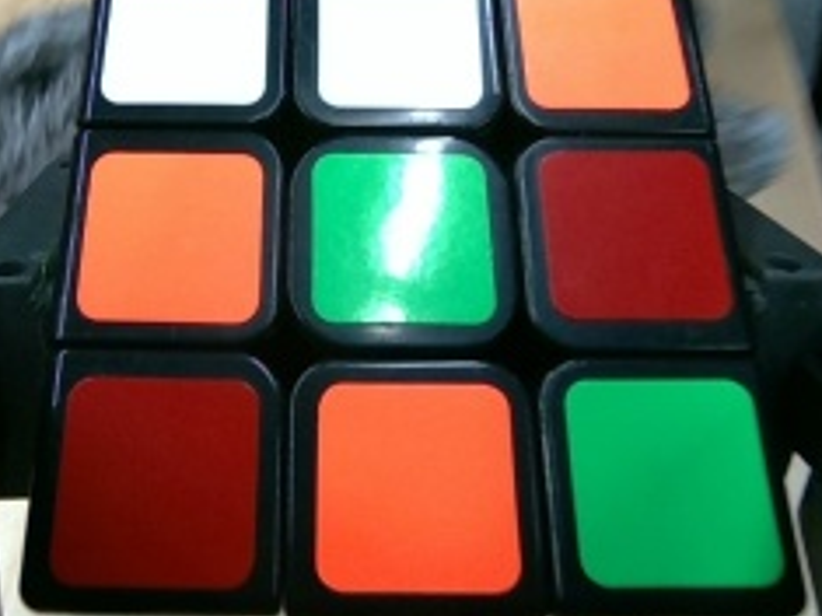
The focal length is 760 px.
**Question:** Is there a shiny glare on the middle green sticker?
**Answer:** Yes, a bright white streak.

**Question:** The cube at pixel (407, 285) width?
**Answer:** around 0.8in

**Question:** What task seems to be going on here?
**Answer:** The gripper seems to be holding or handling a scrambled puzzle cube right in front of the camera.

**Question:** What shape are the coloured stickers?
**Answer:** They are roughly square with rounded corners.

